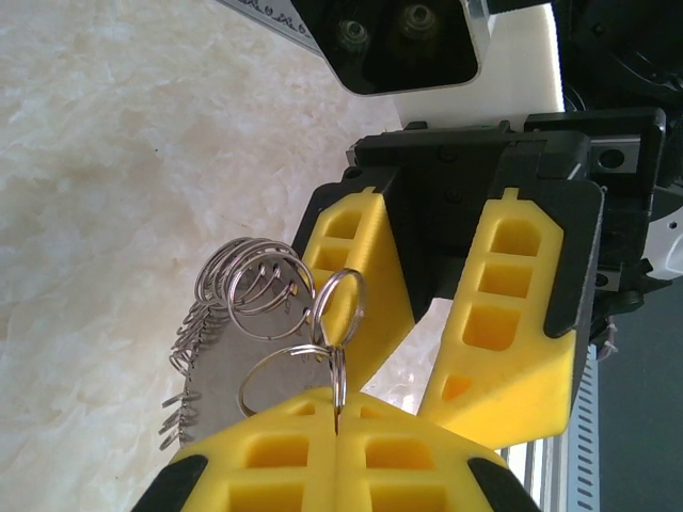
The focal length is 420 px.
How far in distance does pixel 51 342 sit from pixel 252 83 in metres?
0.376

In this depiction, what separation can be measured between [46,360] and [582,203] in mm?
384

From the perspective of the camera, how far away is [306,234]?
0.129 meters

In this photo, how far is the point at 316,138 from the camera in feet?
1.737

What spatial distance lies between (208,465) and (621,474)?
55.0cm

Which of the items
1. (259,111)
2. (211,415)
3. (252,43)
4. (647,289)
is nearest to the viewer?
(211,415)

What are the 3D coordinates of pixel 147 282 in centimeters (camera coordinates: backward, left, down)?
(-38.5, 17.1, 2.1)

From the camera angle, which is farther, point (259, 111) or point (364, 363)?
point (259, 111)

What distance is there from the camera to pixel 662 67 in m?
0.151

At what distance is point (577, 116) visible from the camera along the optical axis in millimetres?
117

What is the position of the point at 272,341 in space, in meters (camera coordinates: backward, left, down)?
(-0.113, 0.017, 0.022)

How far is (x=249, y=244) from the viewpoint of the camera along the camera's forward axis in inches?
4.80

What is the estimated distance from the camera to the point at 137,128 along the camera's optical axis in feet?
1.488

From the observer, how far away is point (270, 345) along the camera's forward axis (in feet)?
0.370

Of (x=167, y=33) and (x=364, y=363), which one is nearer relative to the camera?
(x=364, y=363)

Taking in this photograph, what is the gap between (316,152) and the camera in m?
0.519

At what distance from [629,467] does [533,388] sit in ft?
1.678
